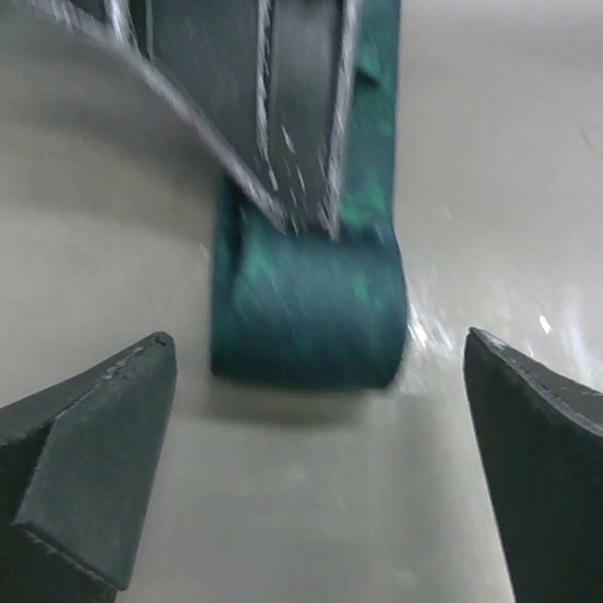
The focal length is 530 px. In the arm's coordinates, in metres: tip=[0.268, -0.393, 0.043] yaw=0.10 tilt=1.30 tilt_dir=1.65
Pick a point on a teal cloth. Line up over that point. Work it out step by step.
Teal cloth: pixel (309, 309)
Going straight down, the gripper lands at: (317, 344)
Gap right in the image ≈ -0.003 m
Gap up in the image ≈ 0.007 m
Image right, in the arm's axes = (cos(yaw), sin(yaw)) = (cos(0.10), sin(0.10)) = (0.995, 0.100)
Image up, in the arm's axes = (-sin(yaw), cos(yaw)) = (-0.100, 0.995)
Move = gap right × image right + gap up × image up = -0.003 × (0.995, 0.100) + 0.007 × (-0.100, 0.995) = (-0.004, 0.007) m
Goal = tip + move = (0.268, -0.393) + (-0.004, 0.007) = (0.264, -0.386) m
Length of the move = √((-0.004)² + 0.007²) = 0.008 m
Lined up before moving (within 0.02 m)? 0.008 < 0.02, so yes
